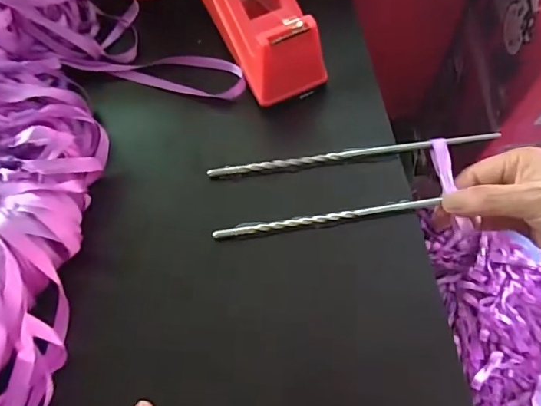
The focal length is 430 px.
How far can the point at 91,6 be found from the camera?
0.396 m

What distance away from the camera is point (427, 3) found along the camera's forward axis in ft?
1.693

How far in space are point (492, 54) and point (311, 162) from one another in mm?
346

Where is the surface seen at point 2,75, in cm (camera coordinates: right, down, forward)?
(-20.3, -9.7, 33.1)

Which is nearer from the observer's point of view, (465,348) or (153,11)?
(153,11)

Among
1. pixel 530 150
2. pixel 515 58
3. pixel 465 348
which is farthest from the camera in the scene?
pixel 465 348

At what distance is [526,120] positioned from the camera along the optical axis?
1.574 ft

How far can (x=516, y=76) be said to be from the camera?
0.462 metres

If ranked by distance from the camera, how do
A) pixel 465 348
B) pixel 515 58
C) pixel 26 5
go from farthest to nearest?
pixel 465 348
pixel 515 58
pixel 26 5

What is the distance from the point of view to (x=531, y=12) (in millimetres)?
430

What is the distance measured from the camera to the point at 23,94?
331 mm

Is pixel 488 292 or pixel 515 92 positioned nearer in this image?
pixel 515 92

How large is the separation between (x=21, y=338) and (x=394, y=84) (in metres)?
0.452

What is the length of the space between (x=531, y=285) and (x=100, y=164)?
24.35 inches

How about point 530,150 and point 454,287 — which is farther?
point 454,287

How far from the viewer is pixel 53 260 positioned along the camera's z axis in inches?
11.56

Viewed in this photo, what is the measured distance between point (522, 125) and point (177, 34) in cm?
41.8

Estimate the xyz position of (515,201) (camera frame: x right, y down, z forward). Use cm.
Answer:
(16.1, -0.1, 28.0)

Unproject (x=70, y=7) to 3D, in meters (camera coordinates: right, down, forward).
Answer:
(-0.177, -0.173, 0.379)

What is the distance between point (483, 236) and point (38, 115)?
59.7 centimetres

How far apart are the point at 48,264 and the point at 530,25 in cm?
49.2

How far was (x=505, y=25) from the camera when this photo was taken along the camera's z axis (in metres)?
0.482

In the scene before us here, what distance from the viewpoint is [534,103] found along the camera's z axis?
17.87 inches
